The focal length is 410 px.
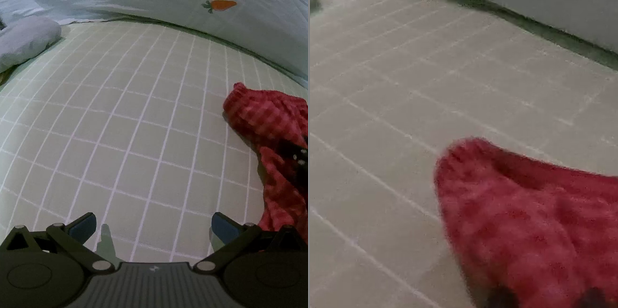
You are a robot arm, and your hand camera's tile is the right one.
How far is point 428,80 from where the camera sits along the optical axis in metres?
0.378

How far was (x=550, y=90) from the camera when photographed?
37.0 centimetres

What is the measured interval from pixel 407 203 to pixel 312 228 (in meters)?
0.065

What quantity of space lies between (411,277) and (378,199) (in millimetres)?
64

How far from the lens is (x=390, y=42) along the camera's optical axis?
439 mm

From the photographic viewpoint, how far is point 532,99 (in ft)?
1.171

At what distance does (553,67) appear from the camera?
402 mm

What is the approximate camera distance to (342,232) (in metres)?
0.246

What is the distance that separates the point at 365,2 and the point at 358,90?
0.232 meters

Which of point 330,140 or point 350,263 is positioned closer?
point 350,263

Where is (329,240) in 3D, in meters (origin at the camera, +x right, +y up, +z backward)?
(-0.085, -0.050, -0.240)

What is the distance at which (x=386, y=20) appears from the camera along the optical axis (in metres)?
0.484

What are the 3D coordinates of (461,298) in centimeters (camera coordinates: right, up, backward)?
(-0.3, -7.7, -21.1)

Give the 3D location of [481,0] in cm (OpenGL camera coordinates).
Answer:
(1.6, 19.6, -50.0)

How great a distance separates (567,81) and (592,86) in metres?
0.024

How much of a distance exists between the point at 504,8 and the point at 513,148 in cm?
25.1

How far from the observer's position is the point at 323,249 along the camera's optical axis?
23.5 centimetres

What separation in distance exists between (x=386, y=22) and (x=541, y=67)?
0.673ft

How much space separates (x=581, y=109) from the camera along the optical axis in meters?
0.347
